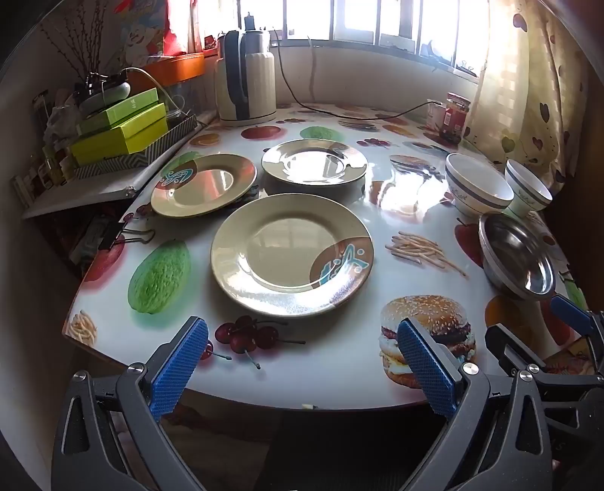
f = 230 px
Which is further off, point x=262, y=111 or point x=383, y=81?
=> point x=383, y=81
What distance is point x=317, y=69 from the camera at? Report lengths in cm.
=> 55
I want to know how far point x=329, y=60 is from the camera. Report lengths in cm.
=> 52
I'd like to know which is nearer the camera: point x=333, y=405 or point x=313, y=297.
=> point x=333, y=405
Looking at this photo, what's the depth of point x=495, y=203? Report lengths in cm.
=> 20
